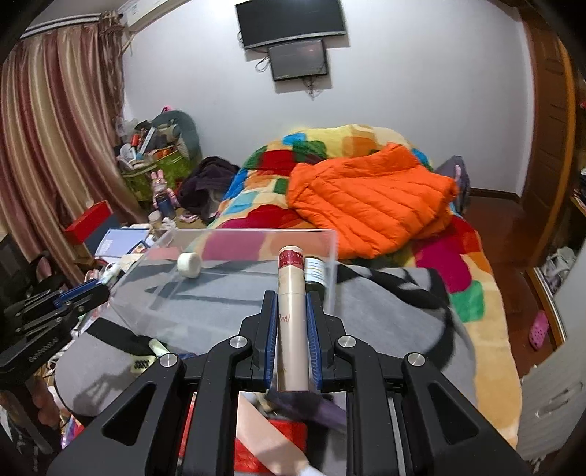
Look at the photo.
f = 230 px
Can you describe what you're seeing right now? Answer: A gripper is around a slim pale tube with a dark red top in front of a clear plastic bin, with a colourful bed and a cluttered corner of a bedroom behind it.
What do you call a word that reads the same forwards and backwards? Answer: A palindrome
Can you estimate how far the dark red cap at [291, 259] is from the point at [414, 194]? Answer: The distance from the point at [414, 194] to the dark red cap at [291, 259] is 18.0 inches.
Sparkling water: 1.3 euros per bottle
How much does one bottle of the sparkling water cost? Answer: 1.3 euros
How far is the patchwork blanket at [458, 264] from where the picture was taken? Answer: The camera is separated from the patchwork blanket at [458, 264] by 17.0 inches.
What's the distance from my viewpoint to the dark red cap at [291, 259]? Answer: The depth at the dark red cap at [291, 259] is 5.3 inches.
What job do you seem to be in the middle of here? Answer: Moving a slim bottle or tube at a clear bin
